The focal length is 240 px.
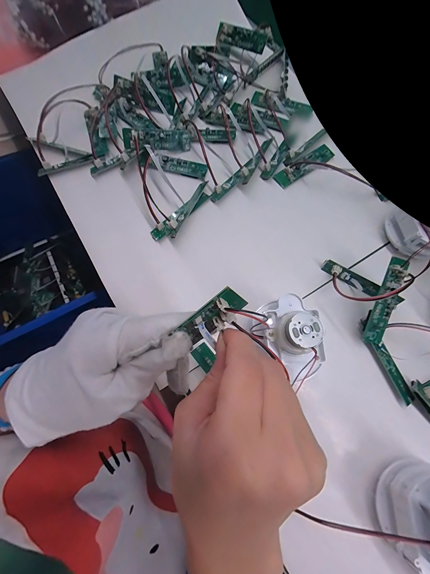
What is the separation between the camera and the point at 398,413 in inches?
8.77

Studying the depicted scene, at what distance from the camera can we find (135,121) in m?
0.337

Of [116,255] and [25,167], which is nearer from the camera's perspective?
[116,255]

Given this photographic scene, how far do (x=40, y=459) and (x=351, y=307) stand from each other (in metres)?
0.324

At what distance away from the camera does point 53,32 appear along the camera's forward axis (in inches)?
15.00

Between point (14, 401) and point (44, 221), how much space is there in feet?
2.689

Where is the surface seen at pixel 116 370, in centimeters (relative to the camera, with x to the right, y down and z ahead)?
(-5.7, 4.9, 14.2)

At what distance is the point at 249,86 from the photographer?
368 millimetres

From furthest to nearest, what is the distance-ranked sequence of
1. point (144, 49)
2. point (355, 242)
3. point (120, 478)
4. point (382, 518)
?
point (144, 49) → point (355, 242) → point (120, 478) → point (382, 518)

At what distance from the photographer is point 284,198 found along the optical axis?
12.16 inches

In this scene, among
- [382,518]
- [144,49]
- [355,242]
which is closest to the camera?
[382,518]

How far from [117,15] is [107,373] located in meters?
0.535

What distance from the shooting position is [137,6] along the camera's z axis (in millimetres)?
378

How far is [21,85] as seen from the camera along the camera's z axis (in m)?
0.383

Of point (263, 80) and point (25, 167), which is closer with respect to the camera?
point (263, 80)

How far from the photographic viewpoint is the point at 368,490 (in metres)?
0.202

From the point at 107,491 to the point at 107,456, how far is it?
0.036 metres

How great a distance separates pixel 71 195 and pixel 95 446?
29.0 centimetres

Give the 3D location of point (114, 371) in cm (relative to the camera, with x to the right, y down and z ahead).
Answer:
(-5.8, 4.9, 14.1)

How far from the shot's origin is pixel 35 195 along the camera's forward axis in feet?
2.228

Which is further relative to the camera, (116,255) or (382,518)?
(116,255)

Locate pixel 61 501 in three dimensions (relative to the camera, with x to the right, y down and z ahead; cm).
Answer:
(-12.3, 17.2, 19.4)
